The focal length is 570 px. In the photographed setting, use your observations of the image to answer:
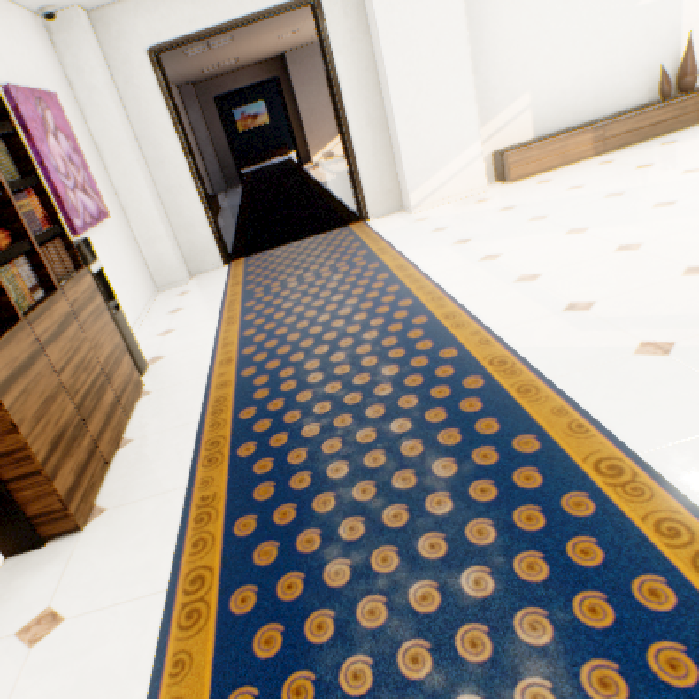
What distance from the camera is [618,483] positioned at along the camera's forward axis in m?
2.07

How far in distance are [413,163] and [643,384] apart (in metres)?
5.34

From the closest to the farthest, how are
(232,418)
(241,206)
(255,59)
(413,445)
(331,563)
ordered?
(331,563) < (413,445) < (232,418) < (241,206) < (255,59)

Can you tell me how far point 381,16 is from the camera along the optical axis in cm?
685

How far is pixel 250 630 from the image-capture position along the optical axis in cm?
181

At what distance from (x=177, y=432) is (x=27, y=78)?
3.88 m

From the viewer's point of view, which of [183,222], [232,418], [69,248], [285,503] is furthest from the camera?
[183,222]

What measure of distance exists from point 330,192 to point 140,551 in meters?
10.00

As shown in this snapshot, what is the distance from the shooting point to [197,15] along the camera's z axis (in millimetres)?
6906

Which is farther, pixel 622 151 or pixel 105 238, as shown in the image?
pixel 622 151

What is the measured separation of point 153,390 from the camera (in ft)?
13.8

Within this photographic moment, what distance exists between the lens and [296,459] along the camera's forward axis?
2.78 metres

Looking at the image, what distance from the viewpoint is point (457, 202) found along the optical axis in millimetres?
7465

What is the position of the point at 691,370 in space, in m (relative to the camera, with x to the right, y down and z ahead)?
(1.54, 0.12, 2.67)

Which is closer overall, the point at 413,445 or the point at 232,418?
the point at 413,445

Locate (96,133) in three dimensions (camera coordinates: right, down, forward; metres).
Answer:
(-2.90, -2.39, 6.74)

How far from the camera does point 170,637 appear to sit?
6.10 ft

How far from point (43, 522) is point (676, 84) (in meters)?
8.63

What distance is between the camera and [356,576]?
1.94 meters

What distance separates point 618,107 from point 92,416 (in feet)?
25.1

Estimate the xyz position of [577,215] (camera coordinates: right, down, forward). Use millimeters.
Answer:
(2057, -1164, 5517)

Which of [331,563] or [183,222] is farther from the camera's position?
[183,222]

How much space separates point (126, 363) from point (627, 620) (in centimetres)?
356
